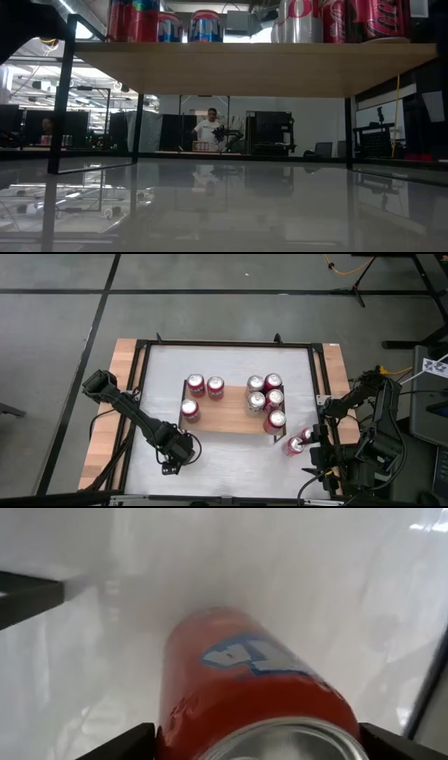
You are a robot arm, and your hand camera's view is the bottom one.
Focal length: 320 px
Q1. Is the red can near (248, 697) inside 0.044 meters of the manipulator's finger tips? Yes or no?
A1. yes

